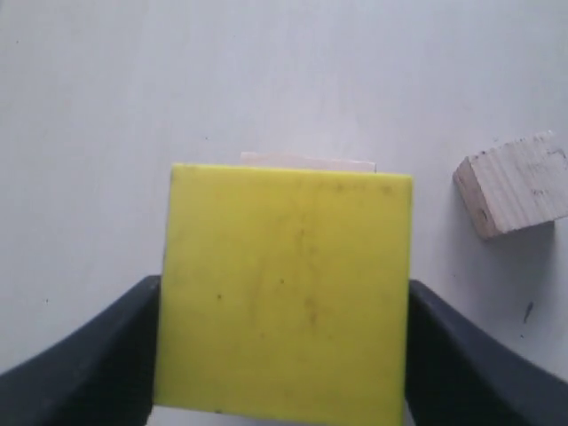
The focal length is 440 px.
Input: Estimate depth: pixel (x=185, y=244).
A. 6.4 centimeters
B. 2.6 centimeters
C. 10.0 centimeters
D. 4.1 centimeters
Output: C
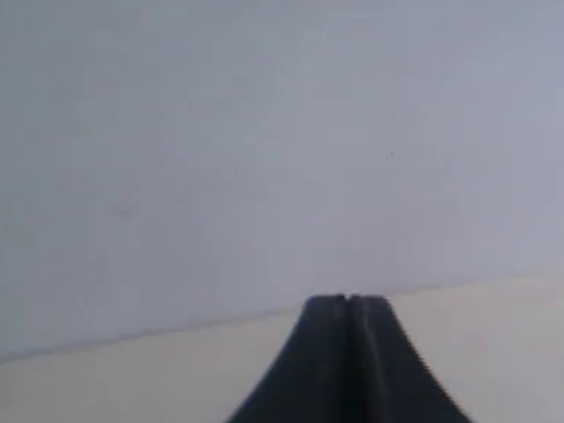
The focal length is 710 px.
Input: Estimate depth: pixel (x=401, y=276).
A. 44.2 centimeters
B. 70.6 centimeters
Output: B
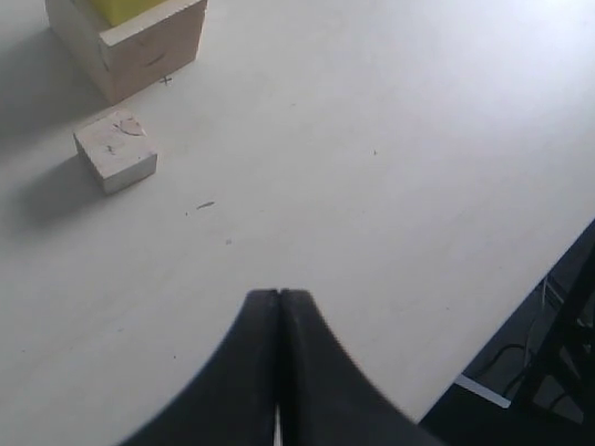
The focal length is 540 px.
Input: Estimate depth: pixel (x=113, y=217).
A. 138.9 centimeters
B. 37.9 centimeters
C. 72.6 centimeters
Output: B
